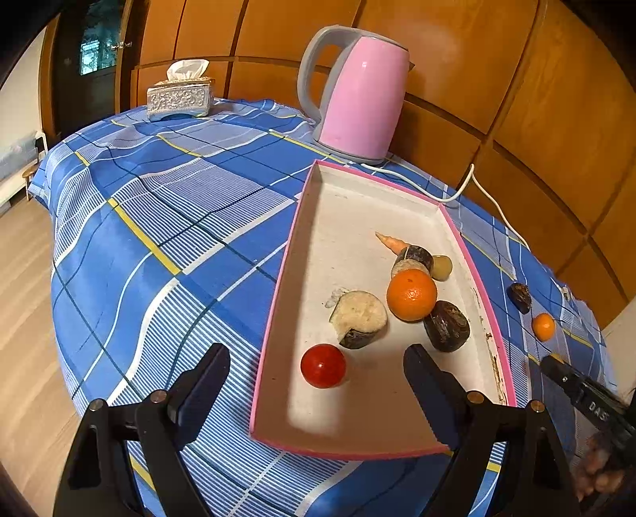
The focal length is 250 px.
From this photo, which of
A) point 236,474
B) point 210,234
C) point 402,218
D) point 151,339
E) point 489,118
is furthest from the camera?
point 489,118

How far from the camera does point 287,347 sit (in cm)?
14.7

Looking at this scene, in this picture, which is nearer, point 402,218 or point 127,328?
point 127,328

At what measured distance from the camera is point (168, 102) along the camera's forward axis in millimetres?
388

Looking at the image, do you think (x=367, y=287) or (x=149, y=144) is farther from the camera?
(x=149, y=144)

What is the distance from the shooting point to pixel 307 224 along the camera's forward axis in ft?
0.757

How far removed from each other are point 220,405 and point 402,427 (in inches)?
4.64

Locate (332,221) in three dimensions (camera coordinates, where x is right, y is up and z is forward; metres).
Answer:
(0.017, 0.058, 0.248)

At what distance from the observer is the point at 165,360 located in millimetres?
142

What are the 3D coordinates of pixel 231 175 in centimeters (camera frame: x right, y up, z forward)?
(-10.6, 12.7, 27.6)

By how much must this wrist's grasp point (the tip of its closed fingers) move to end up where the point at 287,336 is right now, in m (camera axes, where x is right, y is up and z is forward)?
(-0.018, -0.003, 0.021)

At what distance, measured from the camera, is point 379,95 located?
0.298 metres

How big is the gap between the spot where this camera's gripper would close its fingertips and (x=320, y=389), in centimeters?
3.3

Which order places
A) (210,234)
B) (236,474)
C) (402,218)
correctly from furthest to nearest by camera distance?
1. (402,218)
2. (210,234)
3. (236,474)

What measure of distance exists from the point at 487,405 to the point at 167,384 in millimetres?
188

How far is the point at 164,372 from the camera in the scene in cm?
14.2

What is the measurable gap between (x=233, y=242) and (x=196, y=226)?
42 mm

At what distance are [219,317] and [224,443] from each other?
89mm

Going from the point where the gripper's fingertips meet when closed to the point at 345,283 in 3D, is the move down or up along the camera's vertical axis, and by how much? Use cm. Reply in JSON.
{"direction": "up", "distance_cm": 3.0}

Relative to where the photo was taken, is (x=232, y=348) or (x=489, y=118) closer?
(x=232, y=348)

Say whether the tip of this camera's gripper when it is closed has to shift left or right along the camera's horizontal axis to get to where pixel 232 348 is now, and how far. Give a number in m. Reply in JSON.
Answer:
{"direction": "left", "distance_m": 0.052}

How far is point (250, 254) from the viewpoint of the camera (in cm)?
19.2

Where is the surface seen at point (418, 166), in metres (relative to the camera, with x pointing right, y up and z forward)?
(0.240, 0.259, 0.493)

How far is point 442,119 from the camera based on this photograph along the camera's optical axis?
15.86 inches

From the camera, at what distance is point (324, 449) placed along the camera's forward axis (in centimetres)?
11.1

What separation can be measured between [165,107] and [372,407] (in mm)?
680

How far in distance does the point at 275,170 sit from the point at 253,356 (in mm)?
255
